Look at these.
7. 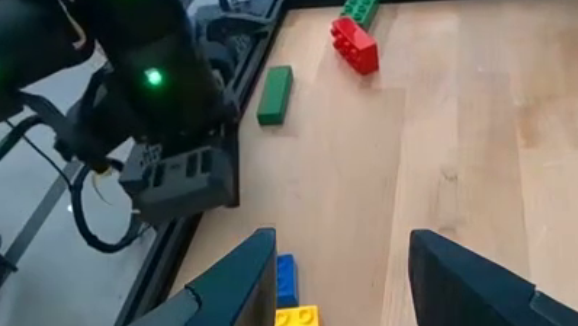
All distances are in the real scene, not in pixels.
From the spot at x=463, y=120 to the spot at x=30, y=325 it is 141.1 centimetres.
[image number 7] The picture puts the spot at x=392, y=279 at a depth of 32.1 centimetres.
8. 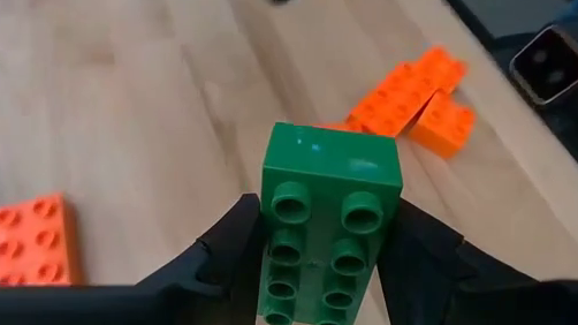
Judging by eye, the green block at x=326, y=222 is 9.1 centimetres from the camera.
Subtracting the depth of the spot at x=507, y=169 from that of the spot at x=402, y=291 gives -17.6 centimetres.
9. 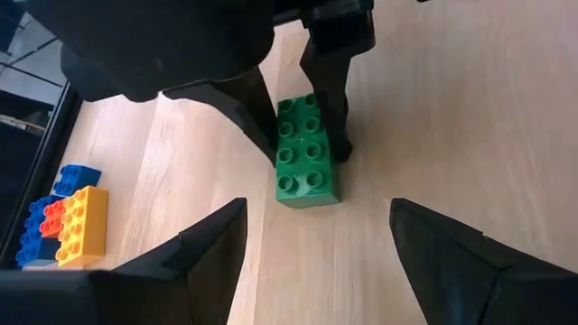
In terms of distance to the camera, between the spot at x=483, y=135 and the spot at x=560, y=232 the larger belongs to the spot at x=483, y=135.
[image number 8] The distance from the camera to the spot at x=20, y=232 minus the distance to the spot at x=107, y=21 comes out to -8.9 centimetres.
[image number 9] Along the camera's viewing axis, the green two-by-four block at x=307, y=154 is 15.9 centimetres out.
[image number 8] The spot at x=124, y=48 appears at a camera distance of 25.4 centimetres.
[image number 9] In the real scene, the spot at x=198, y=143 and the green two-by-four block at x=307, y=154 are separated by 11.8 centimetres, point to point.
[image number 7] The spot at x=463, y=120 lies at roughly 40.8 centimetres from the camera.
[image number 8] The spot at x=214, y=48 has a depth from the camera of 26.6 centimetres.
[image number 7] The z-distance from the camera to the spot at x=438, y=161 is 38.4 centimetres.
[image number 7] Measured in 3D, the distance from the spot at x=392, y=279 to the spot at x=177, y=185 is 16.0 centimetres.
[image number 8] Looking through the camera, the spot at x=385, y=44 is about 29.4 centimetres away.
